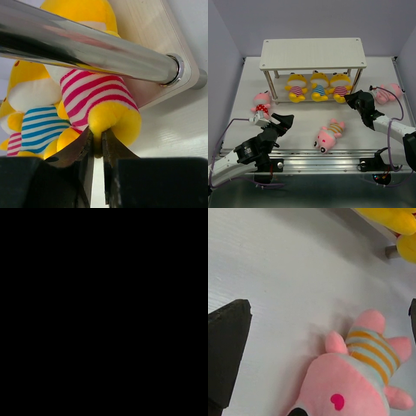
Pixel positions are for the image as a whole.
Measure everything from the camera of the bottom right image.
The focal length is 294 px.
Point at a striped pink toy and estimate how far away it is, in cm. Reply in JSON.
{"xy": [347, 389], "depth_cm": 30.4}
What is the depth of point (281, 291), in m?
0.34
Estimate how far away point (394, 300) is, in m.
0.56
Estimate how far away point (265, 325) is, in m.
0.31
